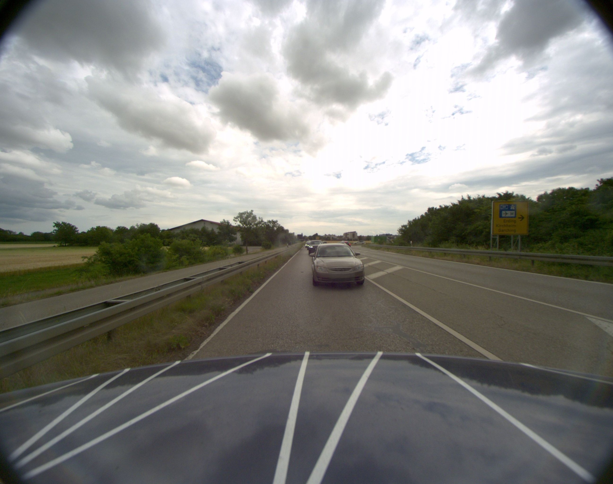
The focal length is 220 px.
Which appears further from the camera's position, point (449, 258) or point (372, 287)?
point (449, 258)

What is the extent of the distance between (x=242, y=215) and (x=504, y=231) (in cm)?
2922

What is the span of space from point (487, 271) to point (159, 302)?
12.8 meters

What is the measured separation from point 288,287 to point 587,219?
21.2 meters

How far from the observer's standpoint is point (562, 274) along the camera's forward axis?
25.8 feet

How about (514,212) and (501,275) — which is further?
(514,212)

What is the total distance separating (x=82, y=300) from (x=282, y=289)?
20.4 feet

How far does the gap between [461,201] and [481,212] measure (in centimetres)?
486

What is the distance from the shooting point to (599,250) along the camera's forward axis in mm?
13657

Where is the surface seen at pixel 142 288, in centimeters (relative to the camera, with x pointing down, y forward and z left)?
(171, 838, 642)

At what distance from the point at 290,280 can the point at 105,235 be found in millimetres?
88753

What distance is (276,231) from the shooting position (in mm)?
66075

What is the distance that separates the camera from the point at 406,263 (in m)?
14.5

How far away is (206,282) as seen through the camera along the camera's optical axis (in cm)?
517

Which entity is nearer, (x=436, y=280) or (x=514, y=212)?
(x=436, y=280)

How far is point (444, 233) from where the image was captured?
26047 millimetres

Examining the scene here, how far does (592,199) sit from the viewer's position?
16.4 metres

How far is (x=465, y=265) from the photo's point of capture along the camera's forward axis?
12.5 m

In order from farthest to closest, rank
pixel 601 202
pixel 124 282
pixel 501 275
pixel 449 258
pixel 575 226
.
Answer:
pixel 601 202 > pixel 575 226 > pixel 449 258 > pixel 124 282 > pixel 501 275

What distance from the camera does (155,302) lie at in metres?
4.00

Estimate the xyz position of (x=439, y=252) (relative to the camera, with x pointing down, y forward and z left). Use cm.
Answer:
(58, 1640, -1005)

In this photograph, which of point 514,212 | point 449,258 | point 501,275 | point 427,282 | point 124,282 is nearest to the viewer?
point 427,282

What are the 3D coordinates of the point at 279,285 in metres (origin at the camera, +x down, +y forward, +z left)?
(1.59, 8.26, 1.09)
